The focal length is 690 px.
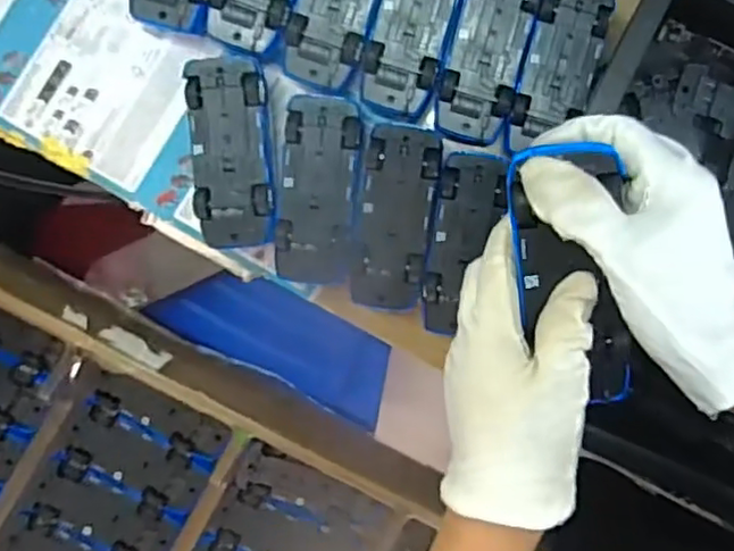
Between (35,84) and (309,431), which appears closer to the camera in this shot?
(35,84)

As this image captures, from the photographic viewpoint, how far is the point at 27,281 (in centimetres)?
65.2

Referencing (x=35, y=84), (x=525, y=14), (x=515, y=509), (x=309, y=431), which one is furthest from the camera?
(x=309, y=431)

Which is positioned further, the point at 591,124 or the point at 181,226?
the point at 181,226

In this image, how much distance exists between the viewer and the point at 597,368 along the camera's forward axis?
33.1cm

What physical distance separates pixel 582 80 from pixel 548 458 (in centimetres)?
27.3

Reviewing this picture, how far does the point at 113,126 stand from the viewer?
0.532m

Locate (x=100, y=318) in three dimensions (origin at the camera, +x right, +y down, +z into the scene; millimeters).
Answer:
(-228, 33, 674)

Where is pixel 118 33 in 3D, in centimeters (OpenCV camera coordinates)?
(-17.6, -17.7, 52.2)

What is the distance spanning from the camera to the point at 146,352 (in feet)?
2.061

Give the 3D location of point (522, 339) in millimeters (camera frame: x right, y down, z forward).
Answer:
(73, 29, 318)

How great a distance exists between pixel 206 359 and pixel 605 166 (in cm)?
48.9

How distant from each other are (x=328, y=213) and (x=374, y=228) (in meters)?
0.033

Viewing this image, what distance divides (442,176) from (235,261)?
17.0 centimetres

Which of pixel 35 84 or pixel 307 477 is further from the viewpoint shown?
pixel 307 477

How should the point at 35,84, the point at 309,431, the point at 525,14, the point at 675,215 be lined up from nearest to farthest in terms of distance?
the point at 675,215 → the point at 525,14 → the point at 35,84 → the point at 309,431

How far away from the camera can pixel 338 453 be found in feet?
2.086

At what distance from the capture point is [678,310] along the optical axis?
10.68 inches

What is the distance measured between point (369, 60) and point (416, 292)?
6.50 inches

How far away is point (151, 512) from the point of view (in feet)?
2.248

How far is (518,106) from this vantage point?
0.463 meters

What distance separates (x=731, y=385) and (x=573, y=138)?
127 mm

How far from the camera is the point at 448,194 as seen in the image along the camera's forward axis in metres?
0.478
